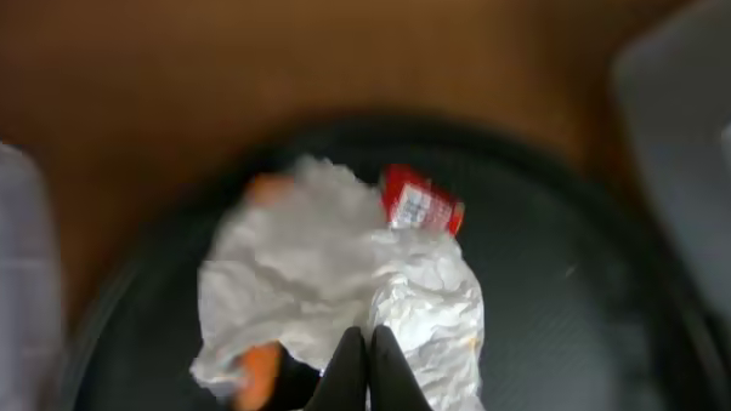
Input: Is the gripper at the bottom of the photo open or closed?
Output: Closed or nearly closed
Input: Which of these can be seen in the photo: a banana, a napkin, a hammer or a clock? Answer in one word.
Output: Napkin
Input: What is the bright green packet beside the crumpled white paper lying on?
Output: The packet is red, not green, and it is lying on a dark round tray.
Input: Roughly how far is the red packet at (421, 207) from pixel (566, 258) in the actual scene? (in centimetres) Leave out the unit.
Output: 9.3
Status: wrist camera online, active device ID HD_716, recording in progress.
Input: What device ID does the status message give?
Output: HD_716
Input: What is the Euclidean distance between the round black tray at (566, 306) and the orange-brown food stick at (261, 371)? (in centimetres) Leave out the unit.
Output: 17.1
Input: Report the depth value at pixel (91, 84). (in centimetres) Leave out the unit.
Output: 23.0
